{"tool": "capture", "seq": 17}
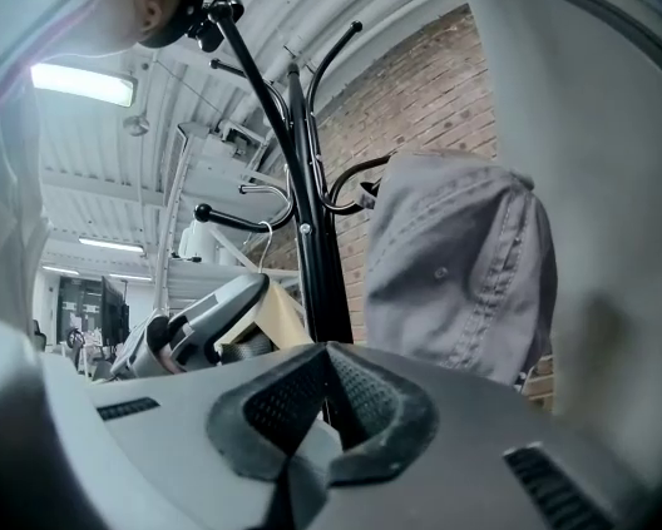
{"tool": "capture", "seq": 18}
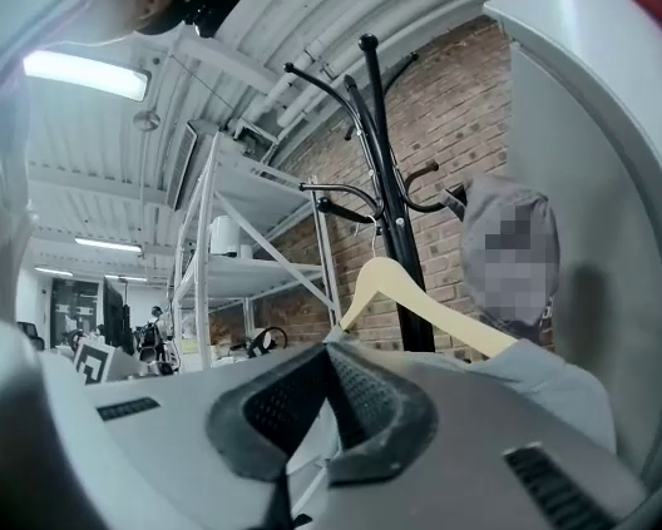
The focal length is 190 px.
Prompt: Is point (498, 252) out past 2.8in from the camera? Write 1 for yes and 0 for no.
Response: 1

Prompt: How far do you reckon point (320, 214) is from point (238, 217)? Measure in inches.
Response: 18.4

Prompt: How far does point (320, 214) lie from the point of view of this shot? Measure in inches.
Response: 39.9

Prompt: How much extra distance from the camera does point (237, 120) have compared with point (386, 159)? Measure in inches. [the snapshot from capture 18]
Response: 40.9

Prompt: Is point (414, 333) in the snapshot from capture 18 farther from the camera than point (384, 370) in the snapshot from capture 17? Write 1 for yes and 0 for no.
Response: 1

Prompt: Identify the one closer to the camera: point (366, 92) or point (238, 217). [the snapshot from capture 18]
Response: point (238, 217)

